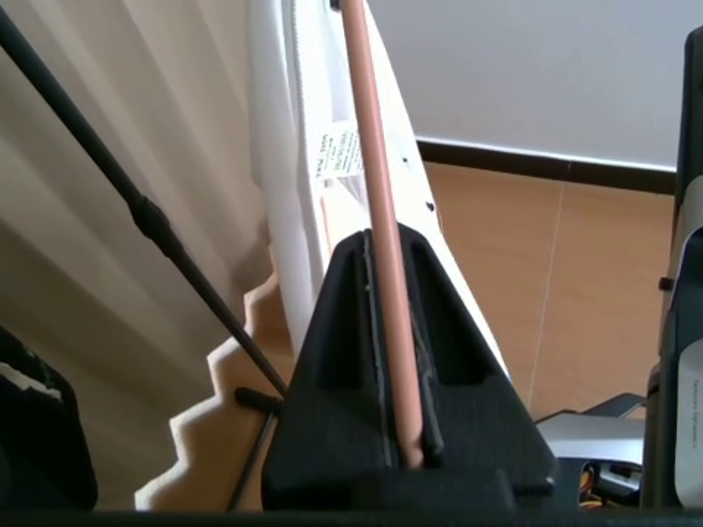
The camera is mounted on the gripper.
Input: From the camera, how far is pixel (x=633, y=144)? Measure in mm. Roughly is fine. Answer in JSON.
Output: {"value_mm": 1351}
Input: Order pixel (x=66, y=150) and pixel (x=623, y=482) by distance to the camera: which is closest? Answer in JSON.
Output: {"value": "pixel (x=66, y=150)"}
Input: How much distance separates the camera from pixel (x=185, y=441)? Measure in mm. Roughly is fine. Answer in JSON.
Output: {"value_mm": 1224}
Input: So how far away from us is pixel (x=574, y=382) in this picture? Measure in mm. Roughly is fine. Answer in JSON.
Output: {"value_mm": 1176}
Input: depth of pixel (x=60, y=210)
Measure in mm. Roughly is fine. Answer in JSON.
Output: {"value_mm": 757}
